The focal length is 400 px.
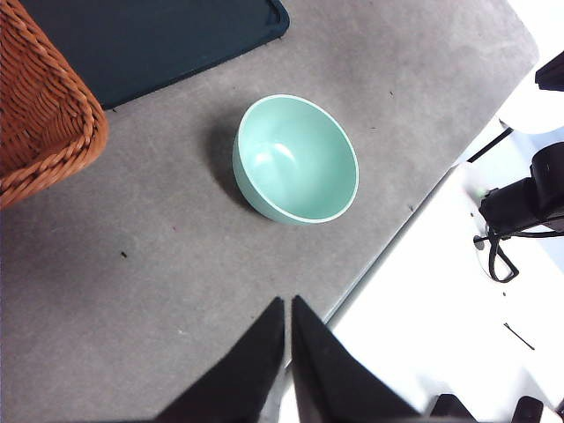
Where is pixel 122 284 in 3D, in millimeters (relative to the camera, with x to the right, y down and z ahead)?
(-122, 53, 295)

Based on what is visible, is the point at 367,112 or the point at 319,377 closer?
the point at 319,377

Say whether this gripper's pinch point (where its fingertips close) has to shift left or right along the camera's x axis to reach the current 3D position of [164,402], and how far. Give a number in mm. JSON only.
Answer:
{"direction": "left", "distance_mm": 89}

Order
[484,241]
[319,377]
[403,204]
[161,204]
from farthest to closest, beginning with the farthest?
[484,241] > [403,204] > [161,204] > [319,377]

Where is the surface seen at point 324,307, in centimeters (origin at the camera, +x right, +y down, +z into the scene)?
(3.4, 8.9, 37.3)

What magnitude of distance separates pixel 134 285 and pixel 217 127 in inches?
6.50

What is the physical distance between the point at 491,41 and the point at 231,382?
2.686ft

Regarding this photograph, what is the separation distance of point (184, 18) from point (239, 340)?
1.269ft

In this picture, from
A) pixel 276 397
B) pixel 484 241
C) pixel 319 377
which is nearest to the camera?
pixel 319 377

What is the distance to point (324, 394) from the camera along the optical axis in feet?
0.237

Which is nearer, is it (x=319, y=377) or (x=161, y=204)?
(x=319, y=377)

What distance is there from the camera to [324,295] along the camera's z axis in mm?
377

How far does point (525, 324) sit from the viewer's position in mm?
500

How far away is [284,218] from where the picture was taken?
1.095 feet

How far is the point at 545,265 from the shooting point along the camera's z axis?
1.853 ft

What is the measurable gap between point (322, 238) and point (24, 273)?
24.7cm

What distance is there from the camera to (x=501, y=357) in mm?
460

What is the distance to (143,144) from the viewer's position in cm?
33.8

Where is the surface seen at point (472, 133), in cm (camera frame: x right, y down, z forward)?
(27.2, -11.6, 59.3)

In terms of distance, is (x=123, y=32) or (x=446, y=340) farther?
(x=446, y=340)

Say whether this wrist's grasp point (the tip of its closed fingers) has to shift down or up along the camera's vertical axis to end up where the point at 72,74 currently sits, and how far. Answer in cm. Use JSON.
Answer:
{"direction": "up", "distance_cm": 11.9}

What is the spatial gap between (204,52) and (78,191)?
18.6cm

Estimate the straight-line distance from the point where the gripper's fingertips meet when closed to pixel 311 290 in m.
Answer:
0.253

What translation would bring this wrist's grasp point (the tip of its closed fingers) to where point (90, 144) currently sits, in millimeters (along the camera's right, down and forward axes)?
(-127, -72, 133)

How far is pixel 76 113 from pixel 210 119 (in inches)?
5.35

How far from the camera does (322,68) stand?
1.572 ft

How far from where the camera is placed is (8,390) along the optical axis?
0.801ft
